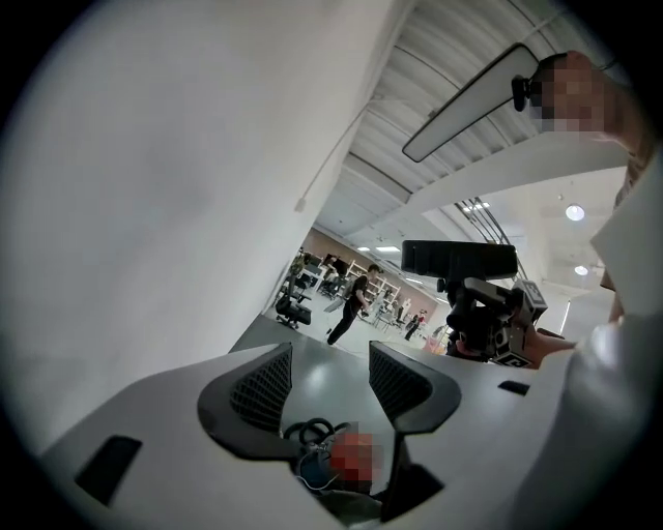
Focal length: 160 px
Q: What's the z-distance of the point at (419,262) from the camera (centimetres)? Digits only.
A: 29.7
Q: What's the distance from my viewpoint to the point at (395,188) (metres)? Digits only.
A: 2.085
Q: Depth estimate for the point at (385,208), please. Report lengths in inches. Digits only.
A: 115.0
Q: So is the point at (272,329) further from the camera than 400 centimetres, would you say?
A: No
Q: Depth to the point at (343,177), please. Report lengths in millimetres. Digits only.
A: 2653
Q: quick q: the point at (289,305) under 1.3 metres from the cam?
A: No
